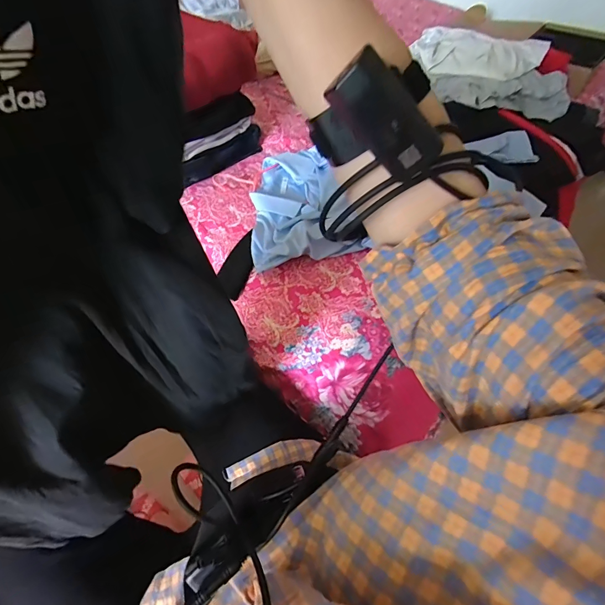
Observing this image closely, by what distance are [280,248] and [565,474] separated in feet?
1.871

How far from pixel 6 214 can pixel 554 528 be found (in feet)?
1.568

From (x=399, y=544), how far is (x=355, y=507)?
0.044m

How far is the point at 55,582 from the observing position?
0.428 m

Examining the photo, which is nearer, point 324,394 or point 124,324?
point 124,324

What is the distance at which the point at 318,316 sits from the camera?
65.5 centimetres

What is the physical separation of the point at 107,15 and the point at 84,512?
0.455m

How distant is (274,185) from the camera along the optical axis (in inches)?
33.29

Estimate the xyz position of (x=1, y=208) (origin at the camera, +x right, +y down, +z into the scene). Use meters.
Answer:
(-0.284, -0.089, 0.341)

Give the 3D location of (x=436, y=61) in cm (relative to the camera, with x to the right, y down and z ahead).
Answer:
(37.6, -67.8, 101.6)

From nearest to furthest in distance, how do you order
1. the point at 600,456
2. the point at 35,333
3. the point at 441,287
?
the point at 600,456
the point at 441,287
the point at 35,333

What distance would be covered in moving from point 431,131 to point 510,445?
17.6cm

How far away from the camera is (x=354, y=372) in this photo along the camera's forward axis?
2.020ft

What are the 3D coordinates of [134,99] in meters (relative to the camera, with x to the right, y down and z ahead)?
(-0.131, -0.158, 0.281)

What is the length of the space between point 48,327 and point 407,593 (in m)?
0.377

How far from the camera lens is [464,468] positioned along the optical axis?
0.206 metres

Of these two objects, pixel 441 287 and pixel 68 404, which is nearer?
pixel 441 287

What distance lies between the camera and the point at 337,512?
0.276 m

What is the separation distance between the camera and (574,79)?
1.134 m

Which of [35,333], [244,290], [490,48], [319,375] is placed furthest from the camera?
[490,48]

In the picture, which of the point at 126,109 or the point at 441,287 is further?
the point at 126,109

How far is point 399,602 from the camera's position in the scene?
0.216 metres

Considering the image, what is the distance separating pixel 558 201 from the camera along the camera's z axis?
3.130 feet
